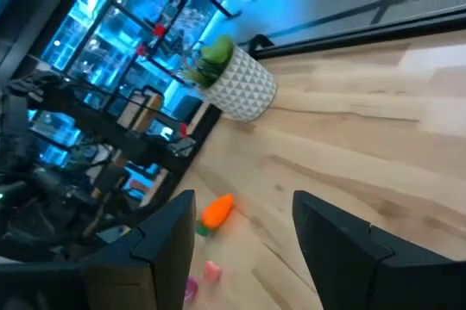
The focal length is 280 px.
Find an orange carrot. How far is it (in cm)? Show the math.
Pixel: (216, 211)
Endpoints: (207, 206), (223, 223)
Apparent size = sqrt((223 - 207)**2 + (223 - 206)**2) = 23 px
Real size ~ 4.3 cm
Distance = focal length * real size / apparent size = 280 * 4.3 / 23 = 52.3 cm
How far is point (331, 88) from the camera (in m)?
0.474
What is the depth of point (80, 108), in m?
0.653
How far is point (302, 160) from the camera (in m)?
0.445
